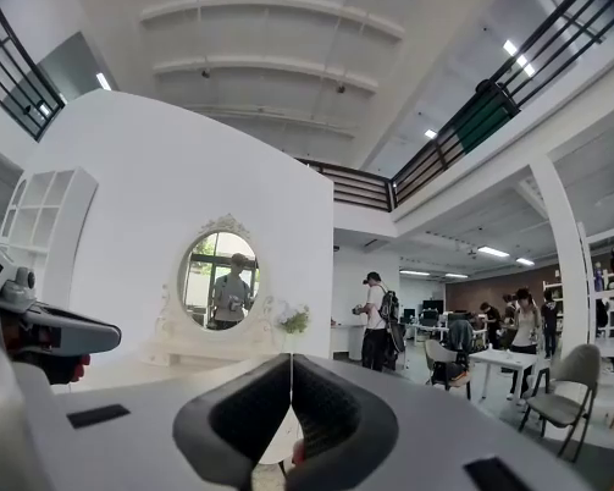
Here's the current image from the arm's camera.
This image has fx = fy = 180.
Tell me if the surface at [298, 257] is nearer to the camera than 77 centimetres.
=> No.
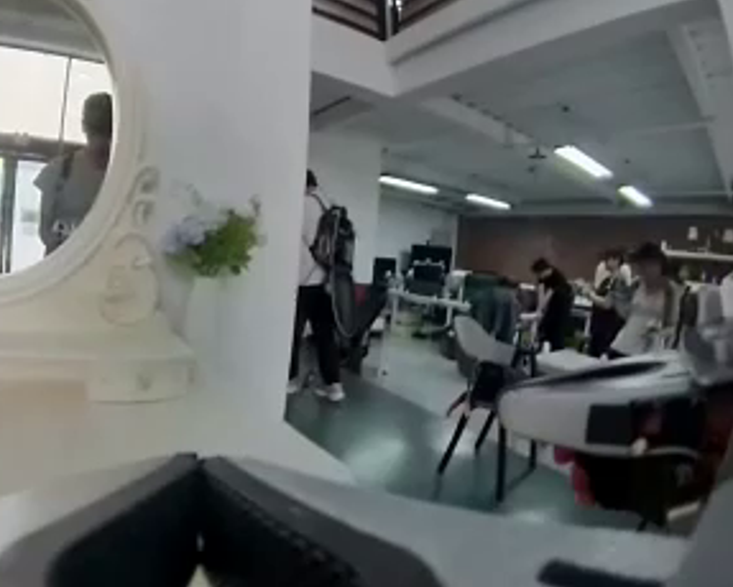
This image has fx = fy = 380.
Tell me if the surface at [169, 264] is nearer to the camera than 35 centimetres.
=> No.
